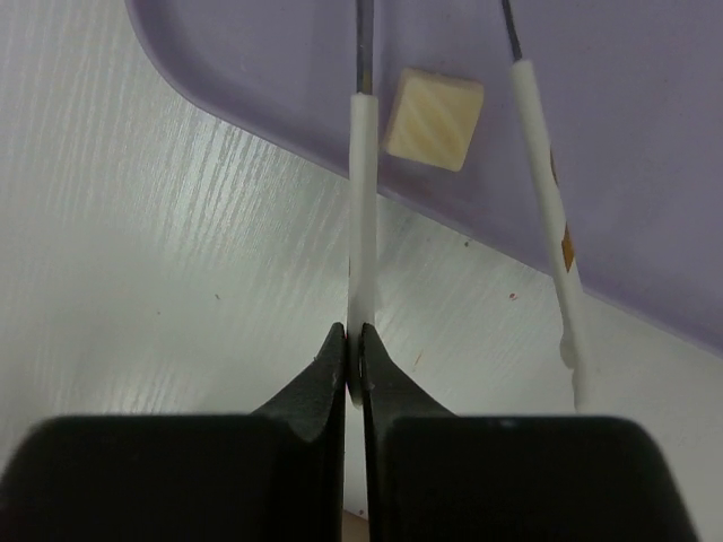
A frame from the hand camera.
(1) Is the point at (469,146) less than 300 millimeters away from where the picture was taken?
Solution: Yep.
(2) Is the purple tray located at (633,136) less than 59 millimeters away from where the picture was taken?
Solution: Nope.
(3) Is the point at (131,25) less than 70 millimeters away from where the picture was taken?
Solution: Nope.
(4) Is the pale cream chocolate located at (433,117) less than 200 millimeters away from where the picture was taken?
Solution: Yep.
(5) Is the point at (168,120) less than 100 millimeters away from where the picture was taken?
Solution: Nope.
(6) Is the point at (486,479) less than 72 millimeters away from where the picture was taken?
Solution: Yep.
